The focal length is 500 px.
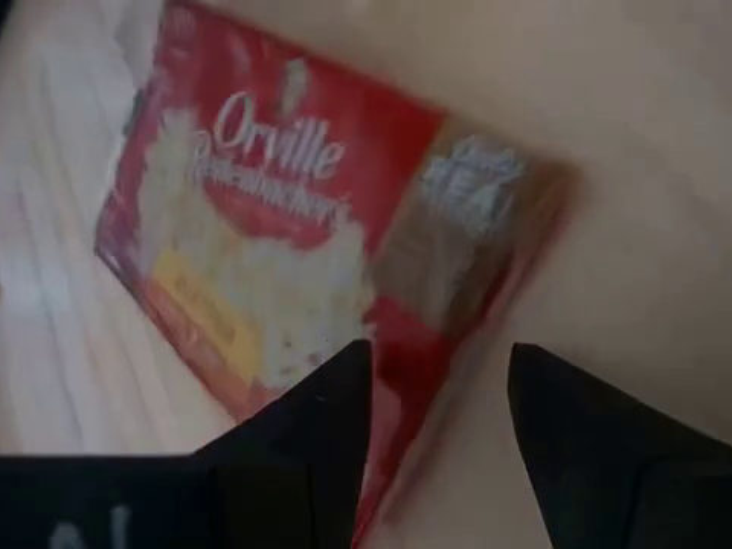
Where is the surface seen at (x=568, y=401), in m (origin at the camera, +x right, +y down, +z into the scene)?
(0.031, 0.020, 0.074)

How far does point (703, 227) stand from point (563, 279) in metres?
0.028

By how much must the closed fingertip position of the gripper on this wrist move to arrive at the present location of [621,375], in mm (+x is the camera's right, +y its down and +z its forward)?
(32, 0, -14)

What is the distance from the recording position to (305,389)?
0.258ft

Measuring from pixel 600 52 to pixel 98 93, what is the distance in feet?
0.746

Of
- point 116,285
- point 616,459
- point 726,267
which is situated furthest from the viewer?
point 116,285

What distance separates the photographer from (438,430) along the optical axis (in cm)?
12.0

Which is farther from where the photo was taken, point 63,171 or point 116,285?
point 63,171

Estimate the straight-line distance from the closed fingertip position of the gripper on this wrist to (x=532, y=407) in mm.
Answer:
24

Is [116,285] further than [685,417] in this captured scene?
Yes

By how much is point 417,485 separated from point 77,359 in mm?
188

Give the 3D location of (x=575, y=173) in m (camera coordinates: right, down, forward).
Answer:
(0.045, -0.022, 0.102)

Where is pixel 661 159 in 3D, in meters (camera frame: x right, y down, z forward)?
(0.058, -0.023, 0.092)

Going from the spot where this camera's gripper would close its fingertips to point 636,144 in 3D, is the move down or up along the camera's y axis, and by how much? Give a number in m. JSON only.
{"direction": "up", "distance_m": 0.046}

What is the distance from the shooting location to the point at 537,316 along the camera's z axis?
0.106 meters

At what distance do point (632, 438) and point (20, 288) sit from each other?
1.042 feet

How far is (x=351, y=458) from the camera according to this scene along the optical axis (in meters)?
0.078

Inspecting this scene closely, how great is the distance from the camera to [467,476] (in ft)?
0.374

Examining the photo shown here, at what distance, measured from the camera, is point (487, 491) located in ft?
0.363

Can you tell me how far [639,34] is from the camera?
96 mm

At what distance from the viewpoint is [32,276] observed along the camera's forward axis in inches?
10.88

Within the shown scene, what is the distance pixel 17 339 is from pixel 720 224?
32.7 centimetres

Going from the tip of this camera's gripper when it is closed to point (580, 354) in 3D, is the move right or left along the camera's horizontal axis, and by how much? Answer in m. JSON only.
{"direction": "right", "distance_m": 0.026}

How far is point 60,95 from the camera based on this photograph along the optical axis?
0.878ft

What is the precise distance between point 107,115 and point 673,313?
24.2 centimetres

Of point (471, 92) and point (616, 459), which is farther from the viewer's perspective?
point (471, 92)

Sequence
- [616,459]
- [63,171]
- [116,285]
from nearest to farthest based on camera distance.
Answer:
[616,459] → [116,285] → [63,171]
